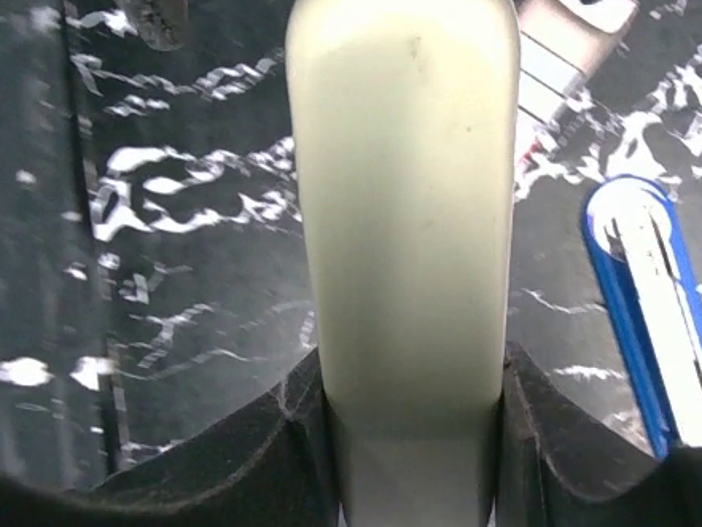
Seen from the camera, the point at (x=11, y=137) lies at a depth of 35.0 cm.
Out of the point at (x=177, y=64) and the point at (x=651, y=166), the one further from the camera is the point at (x=177, y=64).
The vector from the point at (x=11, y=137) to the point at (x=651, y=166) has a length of 29.2 cm.
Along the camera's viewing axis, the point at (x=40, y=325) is 34.4 cm out.
